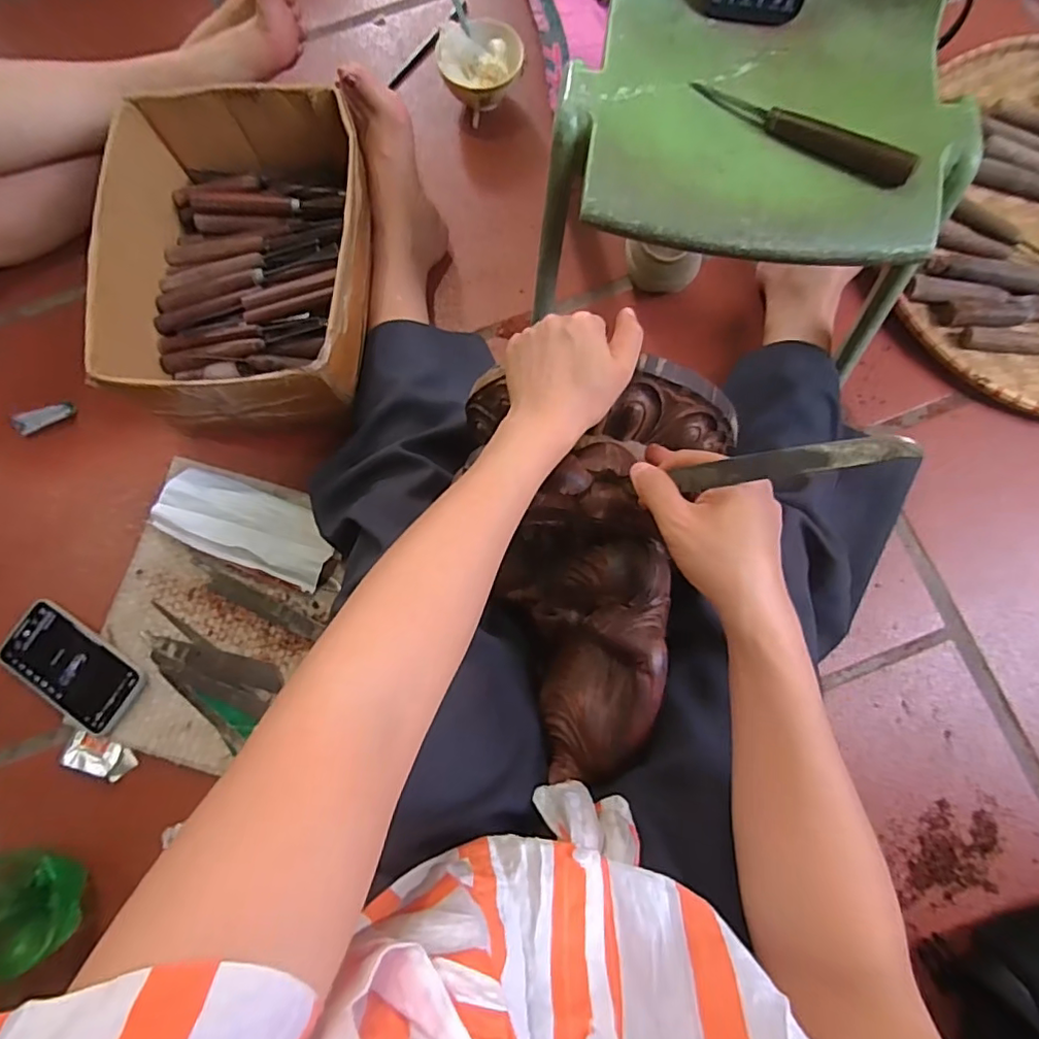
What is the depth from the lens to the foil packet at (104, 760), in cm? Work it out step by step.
Edges: (65, 745), (134, 768)
Real span across the view ≈ 7.6 cm
Span in the image = √((134 - 65)² + (768 - 745)²) = 73 px
Focal length ≈ 580 px
Distance = focal length × real span / span in the image = 580 × 7.6 / 73 = 60.4 cm
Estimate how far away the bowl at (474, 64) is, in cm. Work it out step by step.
Edges: (480, 17), (480, 112)
Real span across the view ≈ 12.0 cm
Span in the image = 112 - 17 = 95 px
Distance = focal length × real span / span in the image = 580 × 12.0 / 95 = 73.3 cm
